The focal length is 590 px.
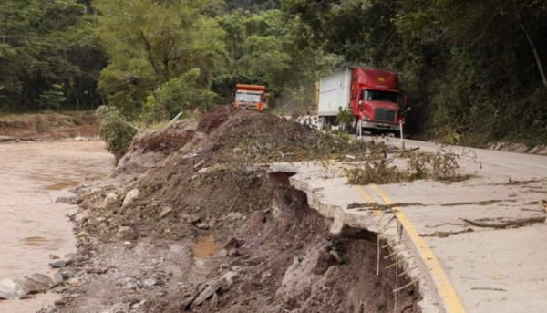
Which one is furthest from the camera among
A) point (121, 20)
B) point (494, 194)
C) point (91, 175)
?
point (121, 20)

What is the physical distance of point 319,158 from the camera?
1384 cm

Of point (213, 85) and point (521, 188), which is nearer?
point (521, 188)

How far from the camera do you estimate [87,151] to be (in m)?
48.0

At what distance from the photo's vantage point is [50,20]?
72.0m

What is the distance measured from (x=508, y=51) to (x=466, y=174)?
45.5ft

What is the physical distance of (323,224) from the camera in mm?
9312

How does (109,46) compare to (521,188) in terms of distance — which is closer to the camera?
(521,188)

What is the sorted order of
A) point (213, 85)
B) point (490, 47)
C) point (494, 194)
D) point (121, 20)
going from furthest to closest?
1. point (213, 85)
2. point (121, 20)
3. point (490, 47)
4. point (494, 194)

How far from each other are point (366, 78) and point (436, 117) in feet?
13.3

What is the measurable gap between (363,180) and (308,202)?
1.15m

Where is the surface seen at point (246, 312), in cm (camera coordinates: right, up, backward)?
(-36, -208, -791)

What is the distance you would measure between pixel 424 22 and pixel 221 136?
7.91 metres

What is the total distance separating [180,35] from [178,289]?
121ft

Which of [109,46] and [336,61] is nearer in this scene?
[109,46]

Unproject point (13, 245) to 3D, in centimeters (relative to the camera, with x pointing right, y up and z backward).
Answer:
(-619, -210, -1412)

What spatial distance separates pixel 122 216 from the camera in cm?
1534

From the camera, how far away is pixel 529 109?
69.3 ft

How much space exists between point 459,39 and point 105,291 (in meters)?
16.2

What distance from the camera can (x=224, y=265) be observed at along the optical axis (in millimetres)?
10961

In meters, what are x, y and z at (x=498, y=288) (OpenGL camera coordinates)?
(1.69, -1.00, -4.47)

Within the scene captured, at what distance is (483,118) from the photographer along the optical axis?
24062 millimetres

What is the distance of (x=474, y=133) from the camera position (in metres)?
23.7
